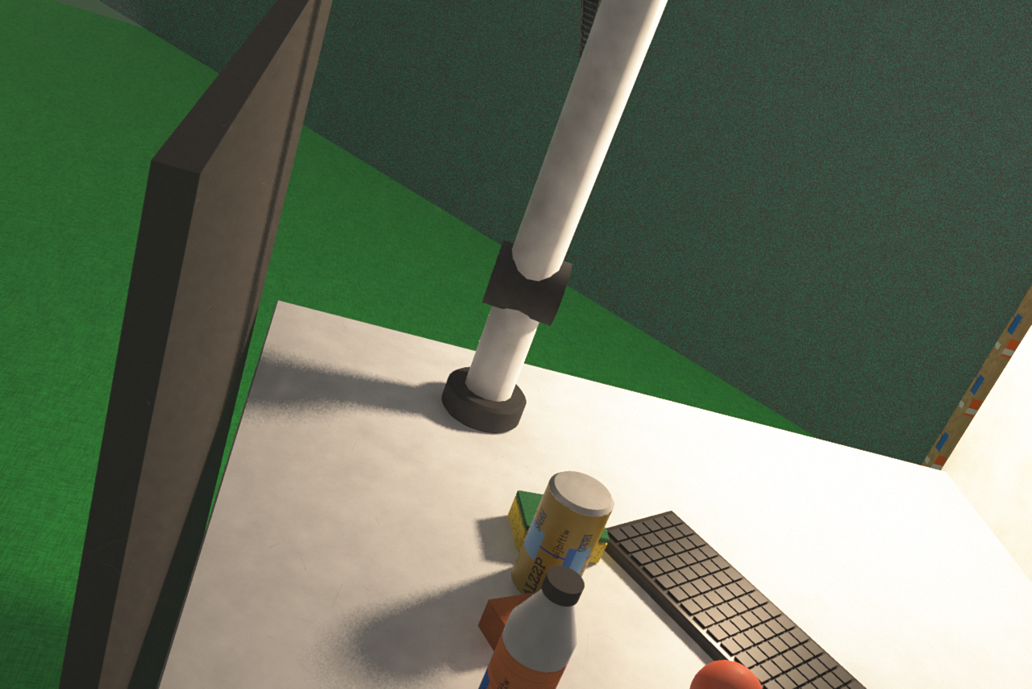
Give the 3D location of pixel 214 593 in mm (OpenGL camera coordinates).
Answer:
(-256, -212, -854)

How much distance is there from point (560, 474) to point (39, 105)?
3.319 m

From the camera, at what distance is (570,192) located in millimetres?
1078

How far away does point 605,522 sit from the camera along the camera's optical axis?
3.099 ft

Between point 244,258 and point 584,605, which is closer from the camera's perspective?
point 244,258

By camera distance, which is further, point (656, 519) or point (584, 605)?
point (656, 519)

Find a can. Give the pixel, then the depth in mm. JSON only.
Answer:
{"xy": [563, 528], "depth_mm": 934}

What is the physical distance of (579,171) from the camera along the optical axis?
1.062 metres

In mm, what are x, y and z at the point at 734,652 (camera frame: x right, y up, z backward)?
(215, -302, -985)

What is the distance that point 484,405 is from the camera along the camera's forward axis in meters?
1.209

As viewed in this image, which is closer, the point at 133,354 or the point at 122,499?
the point at 133,354

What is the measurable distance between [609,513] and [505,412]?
302mm

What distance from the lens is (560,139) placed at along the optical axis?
3.458 ft

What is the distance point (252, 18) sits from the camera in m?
4.438

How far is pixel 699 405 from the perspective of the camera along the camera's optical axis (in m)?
3.219

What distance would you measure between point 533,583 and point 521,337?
32.5 cm

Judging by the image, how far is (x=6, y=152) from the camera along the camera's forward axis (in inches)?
124.92

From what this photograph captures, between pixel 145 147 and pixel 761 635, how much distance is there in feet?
10.391
